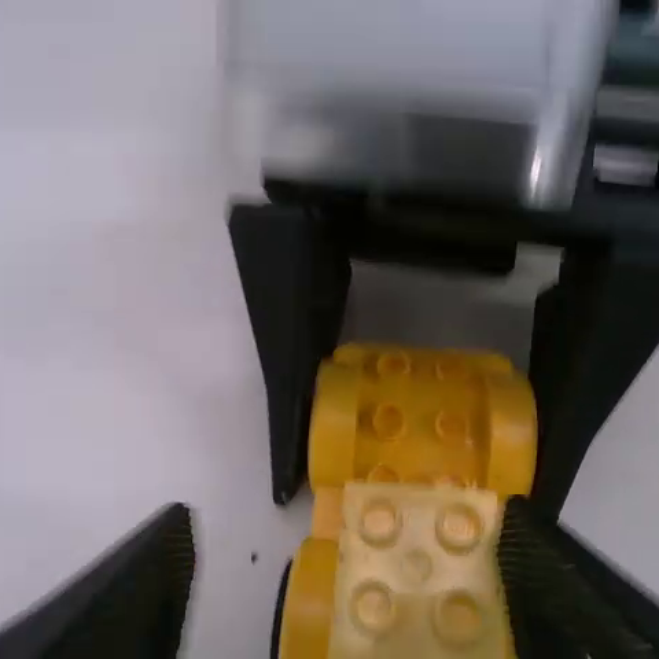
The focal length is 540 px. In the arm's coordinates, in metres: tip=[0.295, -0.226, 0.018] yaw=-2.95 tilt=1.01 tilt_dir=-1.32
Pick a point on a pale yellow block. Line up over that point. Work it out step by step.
Pale yellow block: at (416, 566)
Where the gripper would land: (354, 545)
Offset right in the picture ≈ 0.012 m
Offset up in the picture ≈ -0.003 m
Picture right, in the arm's axes = (cos(yaw), sin(yaw)) = (cos(-2.95), sin(-2.95)) = (-0.982, -0.190)
Picture up, in the arm's axes = (-sin(yaw), cos(yaw)) = (0.190, -0.982)
Move = offset right × picture right + offset up × picture up = 0.012 × (-0.982, -0.190) + (-0.003) × (0.190, -0.982) = (-0.012, 0.001) m
New position = tip + move = (0.295, -0.226) + (-0.012, 0.001) = (0.283, -0.225) m
Length of the move = √((-0.012)² + 0.001²) = 0.012 m
Lined up to begin with (within 0.02 m)? 0.012 < 0.02, so yes
